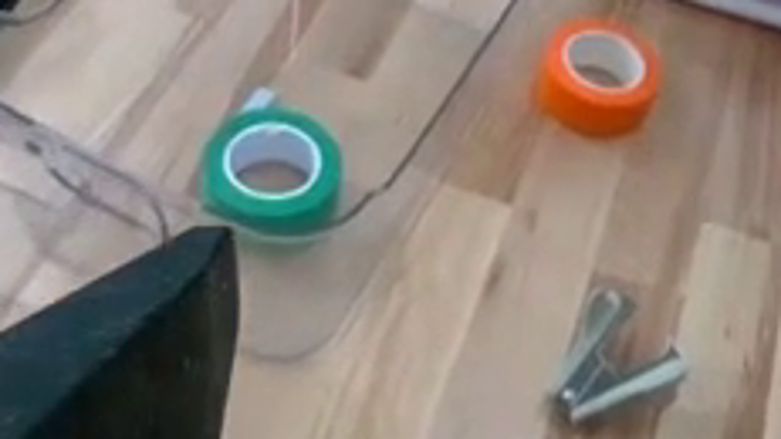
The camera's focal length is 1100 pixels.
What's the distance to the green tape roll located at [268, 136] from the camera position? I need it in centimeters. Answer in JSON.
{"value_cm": 49.3}

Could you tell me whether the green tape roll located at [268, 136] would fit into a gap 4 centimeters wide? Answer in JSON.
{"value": false}

